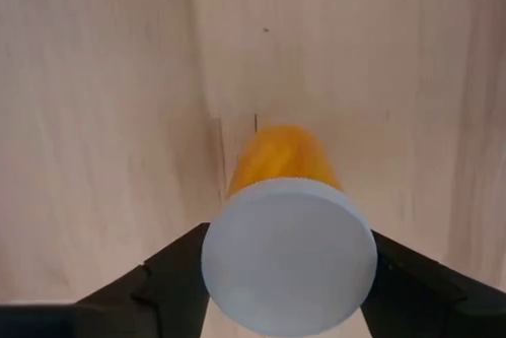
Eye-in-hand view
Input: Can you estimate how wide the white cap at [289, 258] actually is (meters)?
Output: 0.041 m
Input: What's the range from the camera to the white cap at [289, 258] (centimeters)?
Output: 7.6 cm
